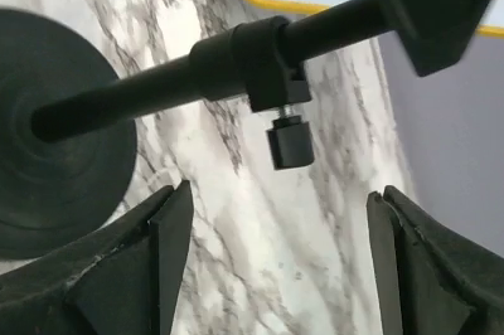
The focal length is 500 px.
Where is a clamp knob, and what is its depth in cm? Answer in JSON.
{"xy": [290, 140], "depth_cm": 14.5}
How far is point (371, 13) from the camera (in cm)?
13.2
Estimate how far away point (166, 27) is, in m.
0.318
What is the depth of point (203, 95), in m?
0.159
